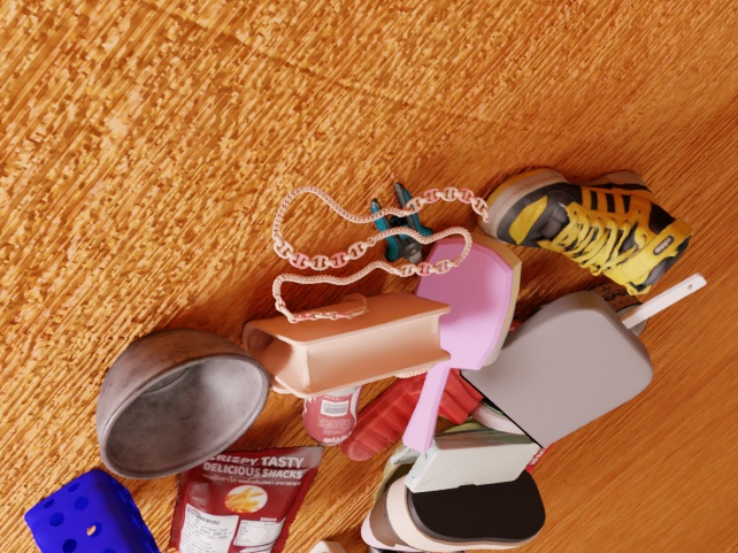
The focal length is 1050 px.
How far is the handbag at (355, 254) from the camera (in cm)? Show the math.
Opposite edges: (273, 215), (487, 213)
True size across the line of sight ≈ 18.3 cm
Size in the image = √((487 - 273)² + (215 - 213)²) = 214 px
Distance from the camera = focal length × true size / size in the image = 1050 × 18.3 / 214 = 89.8 cm
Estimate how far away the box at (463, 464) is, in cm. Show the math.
Opposite edges: (413, 463), (539, 447)
True size across the line of sight ≈ 14.7 cm
Size in the image = √((539 - 413)² + (463 - 447)²) = 127 px
Distance from the camera = focal length × true size / size in the image = 1050 × 14.7 / 127 = 121.5 cm
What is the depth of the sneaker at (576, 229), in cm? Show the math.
Opposite edges: (499, 184), (680, 257)
True size across the line of sight ≈ 18.9 cm
Size in the image = √((680 - 499)² + (257 - 184)²) = 195 px
Distance from the camera = focal length × true size / size in the image = 1050 × 18.9 / 195 = 101.8 cm
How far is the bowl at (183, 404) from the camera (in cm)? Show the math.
Opposite edges: (97, 403), (265, 403)
True size across the line of sight ≈ 13.7 cm
Size in the image = 265 - 97 = 168 px
Distance from the camera = focal length × true size / size in the image = 1050 × 13.7 / 168 = 85.6 cm
